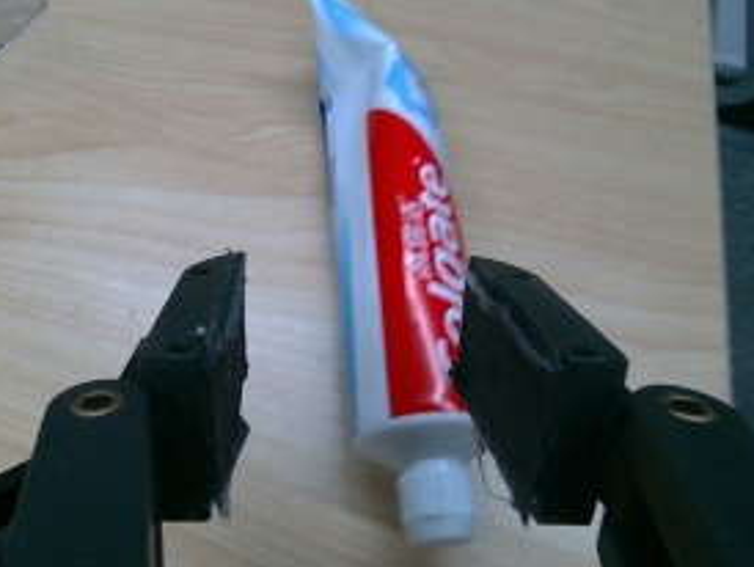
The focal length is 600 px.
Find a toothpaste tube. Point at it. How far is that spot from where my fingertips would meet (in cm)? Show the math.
Where the fingertips would meet: pixel (351, 318), depth: about 11.2 cm
Toothpaste tube: pixel (397, 224), depth: about 16.8 cm
Ahead = object depth - fingertip depth = 16.8 - 11.2 = 5.6 cm
Right of the fingertips: about 1.7 cm
Down from the fingertips: about -2.3 cm
Straight-line distance = sqrt(ahead^2 + right^2 + down^2) = sqrt(5.6^2 + 1.7^2 + (-2.3)^2) = 6.3 cm
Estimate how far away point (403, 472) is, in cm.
14.8
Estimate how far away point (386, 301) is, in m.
0.158
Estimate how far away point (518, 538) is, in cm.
16.0
